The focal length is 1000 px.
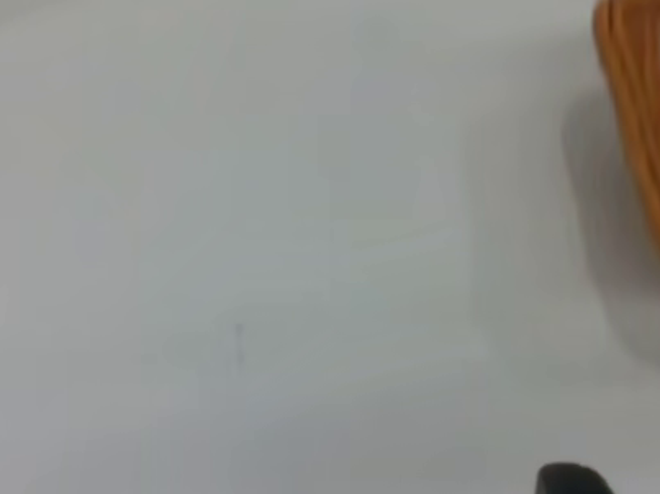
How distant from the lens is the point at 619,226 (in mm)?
562

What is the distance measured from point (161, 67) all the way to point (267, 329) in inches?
8.85

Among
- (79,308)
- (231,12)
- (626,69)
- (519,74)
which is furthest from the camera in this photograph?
(231,12)

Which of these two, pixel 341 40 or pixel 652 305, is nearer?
pixel 652 305

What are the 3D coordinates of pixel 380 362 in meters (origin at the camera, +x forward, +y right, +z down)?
(0.531, 0.027, 0.062)

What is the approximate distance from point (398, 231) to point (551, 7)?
0.202 metres

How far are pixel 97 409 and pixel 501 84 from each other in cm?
31.7

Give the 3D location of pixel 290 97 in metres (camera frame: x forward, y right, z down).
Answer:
(0.655, -0.025, -0.096)

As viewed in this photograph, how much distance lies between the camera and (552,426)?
0.496 m

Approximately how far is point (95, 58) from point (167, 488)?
325mm

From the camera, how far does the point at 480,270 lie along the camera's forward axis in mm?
557

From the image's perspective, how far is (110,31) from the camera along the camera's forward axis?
0.711m

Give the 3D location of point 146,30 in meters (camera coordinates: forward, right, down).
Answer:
(0.708, -0.126, -0.149)

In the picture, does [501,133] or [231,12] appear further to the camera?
[231,12]

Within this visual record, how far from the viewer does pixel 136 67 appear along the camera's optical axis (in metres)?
0.688

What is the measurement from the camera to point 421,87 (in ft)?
2.116

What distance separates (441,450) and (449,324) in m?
0.074

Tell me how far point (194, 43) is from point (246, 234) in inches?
6.67

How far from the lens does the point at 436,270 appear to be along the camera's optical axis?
561 mm

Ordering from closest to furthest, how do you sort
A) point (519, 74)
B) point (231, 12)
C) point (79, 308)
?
point (79, 308), point (519, 74), point (231, 12)

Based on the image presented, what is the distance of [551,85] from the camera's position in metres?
0.632

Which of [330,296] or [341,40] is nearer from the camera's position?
[330,296]

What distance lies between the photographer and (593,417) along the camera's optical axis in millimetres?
495
